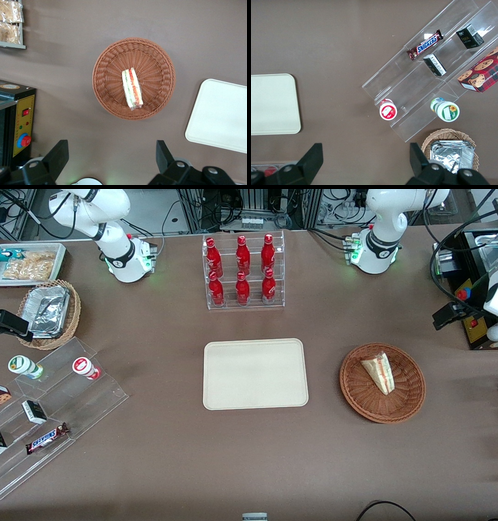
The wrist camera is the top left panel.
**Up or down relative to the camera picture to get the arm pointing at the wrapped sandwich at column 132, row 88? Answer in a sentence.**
Shift up, then it points at the wrapped sandwich at column 132, row 88.

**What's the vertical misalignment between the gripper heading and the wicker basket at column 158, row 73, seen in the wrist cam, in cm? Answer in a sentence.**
I'd say 6.4cm up.

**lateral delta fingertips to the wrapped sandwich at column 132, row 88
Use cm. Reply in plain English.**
For the wrapped sandwich at column 132, row 88: 4.0cm to the right.

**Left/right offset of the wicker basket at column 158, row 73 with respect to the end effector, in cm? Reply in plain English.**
For the wicker basket at column 158, row 73: 14.0cm to the right.

